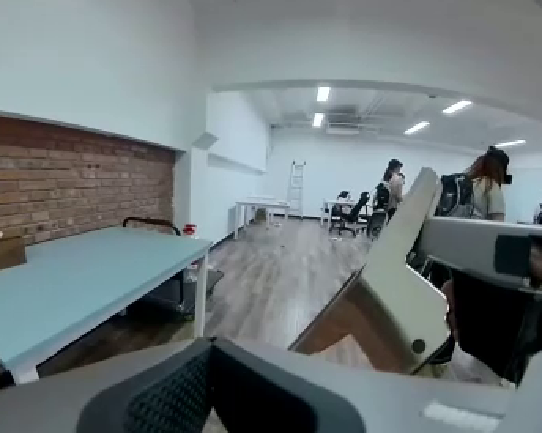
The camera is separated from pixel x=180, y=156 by 7.3 feet.
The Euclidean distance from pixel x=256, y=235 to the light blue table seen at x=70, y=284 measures 14.0 feet.
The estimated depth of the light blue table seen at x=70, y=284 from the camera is 1.9 feet.
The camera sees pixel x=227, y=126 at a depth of 10.7 feet.
